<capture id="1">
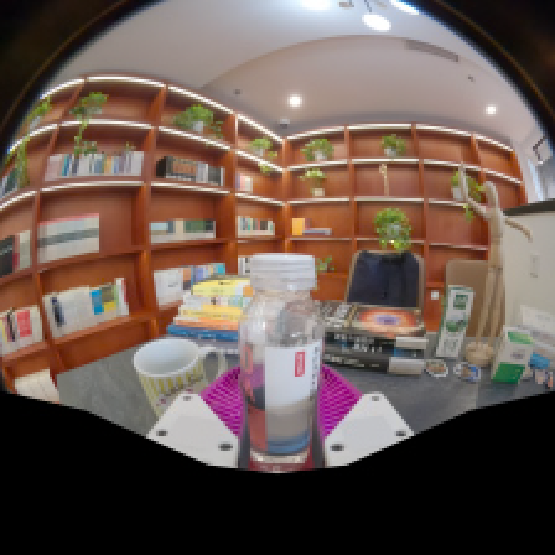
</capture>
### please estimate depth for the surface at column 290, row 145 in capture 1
2.355 m.

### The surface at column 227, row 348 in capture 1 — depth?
0.356 m.

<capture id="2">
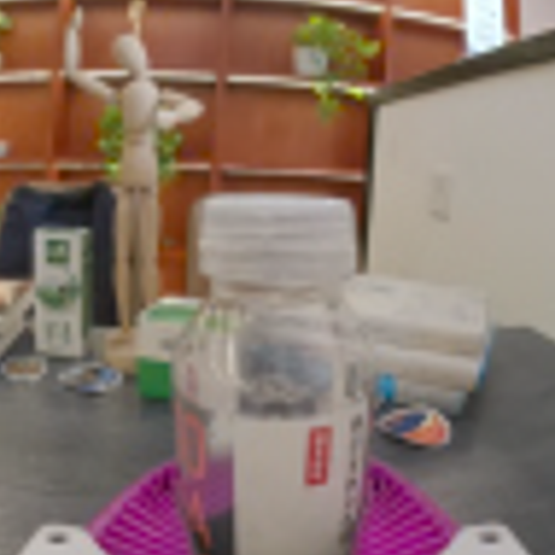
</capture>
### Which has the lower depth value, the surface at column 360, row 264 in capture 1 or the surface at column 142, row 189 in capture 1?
The surface at column 360, row 264 in capture 1.

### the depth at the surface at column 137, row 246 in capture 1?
1.160 m.

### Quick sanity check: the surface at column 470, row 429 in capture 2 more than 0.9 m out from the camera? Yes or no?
No.

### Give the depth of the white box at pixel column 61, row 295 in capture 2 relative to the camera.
0.482 m.

